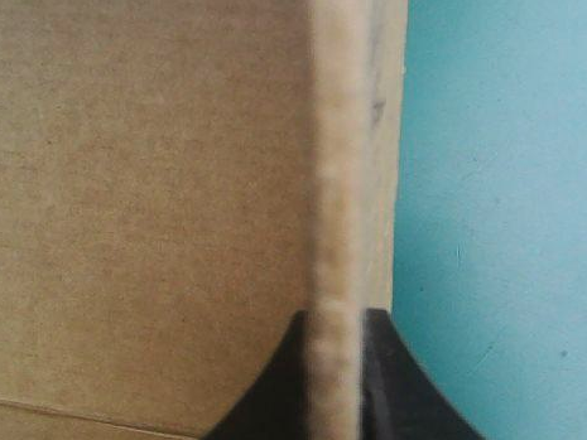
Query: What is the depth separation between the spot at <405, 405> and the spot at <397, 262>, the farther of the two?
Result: By about 28.0 centimeters.
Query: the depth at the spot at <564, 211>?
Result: Looks like 34.5 centimeters.
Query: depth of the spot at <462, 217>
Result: About 36.0 centimeters.
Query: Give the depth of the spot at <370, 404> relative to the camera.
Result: Roughly 8.8 centimeters from the viewpoint.
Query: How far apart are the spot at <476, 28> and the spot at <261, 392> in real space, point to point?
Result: Looks like 34.7 centimeters.
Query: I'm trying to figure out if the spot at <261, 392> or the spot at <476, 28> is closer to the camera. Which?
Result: The spot at <261, 392>, I think.
